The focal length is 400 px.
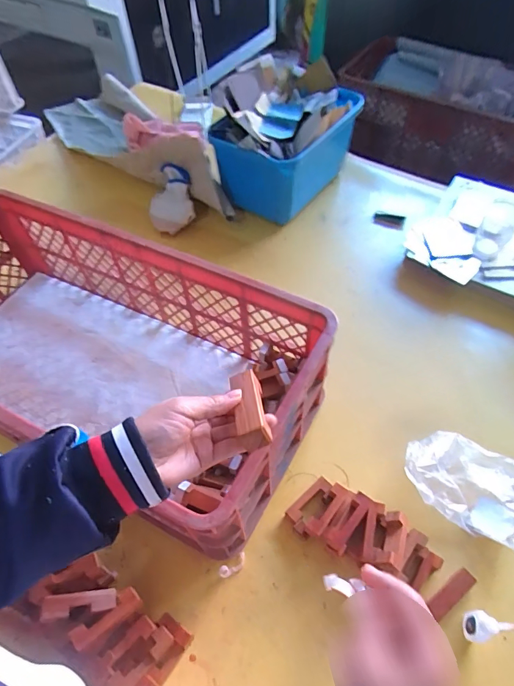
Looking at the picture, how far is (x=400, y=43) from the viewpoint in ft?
4.492

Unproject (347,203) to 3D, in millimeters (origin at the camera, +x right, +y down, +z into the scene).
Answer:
(208, -304, 975)

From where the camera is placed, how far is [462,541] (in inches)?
19.64

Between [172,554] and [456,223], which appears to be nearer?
[172,554]

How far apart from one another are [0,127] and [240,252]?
3.719 ft

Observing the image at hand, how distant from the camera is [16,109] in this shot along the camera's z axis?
142.0cm

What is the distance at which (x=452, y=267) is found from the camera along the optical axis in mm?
778

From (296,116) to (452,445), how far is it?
722mm

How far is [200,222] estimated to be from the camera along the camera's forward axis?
944 mm

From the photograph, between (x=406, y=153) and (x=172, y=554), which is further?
(x=406, y=153)

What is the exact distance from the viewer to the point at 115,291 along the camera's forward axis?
0.771 m

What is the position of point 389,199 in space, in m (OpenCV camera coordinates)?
(0.299, -0.310, 0.964)

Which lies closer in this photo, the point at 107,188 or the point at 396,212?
the point at 396,212

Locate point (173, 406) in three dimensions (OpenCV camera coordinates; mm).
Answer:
(-64, 51, 307)

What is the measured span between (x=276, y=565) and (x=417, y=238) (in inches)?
26.83

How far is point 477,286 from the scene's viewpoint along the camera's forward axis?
2.481 feet

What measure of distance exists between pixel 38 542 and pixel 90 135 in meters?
1.176

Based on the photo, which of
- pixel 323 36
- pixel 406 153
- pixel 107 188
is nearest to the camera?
pixel 107 188

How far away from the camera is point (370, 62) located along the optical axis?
1.398 metres

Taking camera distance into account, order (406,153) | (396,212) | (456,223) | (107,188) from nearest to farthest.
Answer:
(456,223), (396,212), (107,188), (406,153)

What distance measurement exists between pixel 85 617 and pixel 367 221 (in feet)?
2.866

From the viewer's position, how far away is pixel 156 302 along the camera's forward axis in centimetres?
72.1

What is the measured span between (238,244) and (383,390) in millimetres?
444
